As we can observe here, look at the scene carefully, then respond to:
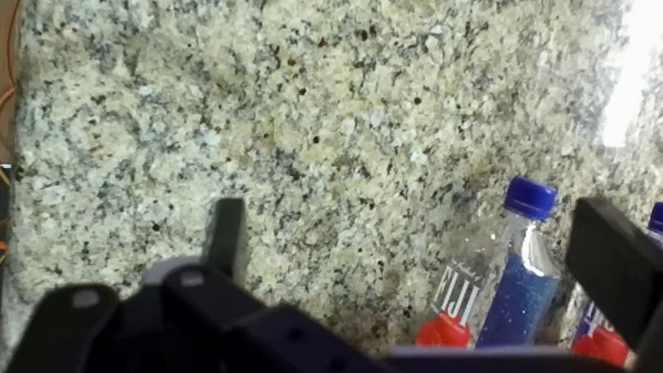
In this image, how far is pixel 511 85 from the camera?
0.427 m

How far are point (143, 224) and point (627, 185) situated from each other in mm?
373

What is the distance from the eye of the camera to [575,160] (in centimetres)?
46.6

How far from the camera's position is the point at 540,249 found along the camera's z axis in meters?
0.412

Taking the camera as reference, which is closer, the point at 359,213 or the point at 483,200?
the point at 359,213

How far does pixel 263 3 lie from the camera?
0.354m

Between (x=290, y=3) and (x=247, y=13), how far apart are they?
2.7cm

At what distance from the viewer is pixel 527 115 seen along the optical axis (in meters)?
0.440

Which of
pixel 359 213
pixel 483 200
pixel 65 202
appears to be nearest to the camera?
pixel 65 202

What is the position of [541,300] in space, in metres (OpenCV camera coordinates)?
(0.140, 0.076, 0.413)

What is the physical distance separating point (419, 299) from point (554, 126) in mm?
163

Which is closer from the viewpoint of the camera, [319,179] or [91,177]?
[91,177]

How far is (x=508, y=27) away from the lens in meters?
0.413

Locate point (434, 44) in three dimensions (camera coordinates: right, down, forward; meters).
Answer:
(0.068, -0.094, 0.399)

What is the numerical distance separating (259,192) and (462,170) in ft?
0.488

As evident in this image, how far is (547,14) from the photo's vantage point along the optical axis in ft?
1.379

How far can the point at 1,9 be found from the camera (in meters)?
1.116

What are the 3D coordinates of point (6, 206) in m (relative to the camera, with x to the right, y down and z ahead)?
(-0.669, 0.041, 1.203)

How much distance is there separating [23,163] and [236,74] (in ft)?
0.442

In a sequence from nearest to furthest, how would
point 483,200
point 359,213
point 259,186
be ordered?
point 259,186
point 359,213
point 483,200

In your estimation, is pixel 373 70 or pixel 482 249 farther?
pixel 482 249

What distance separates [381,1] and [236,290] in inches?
11.92

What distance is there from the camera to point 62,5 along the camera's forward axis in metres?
0.319
